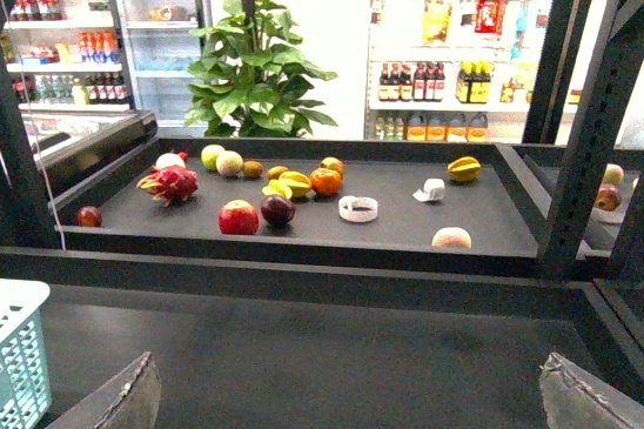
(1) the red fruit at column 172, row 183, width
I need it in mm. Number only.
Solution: 91
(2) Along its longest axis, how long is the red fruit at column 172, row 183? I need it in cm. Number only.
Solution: 13.9
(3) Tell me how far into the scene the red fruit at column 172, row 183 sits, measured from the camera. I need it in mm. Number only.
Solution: 1247
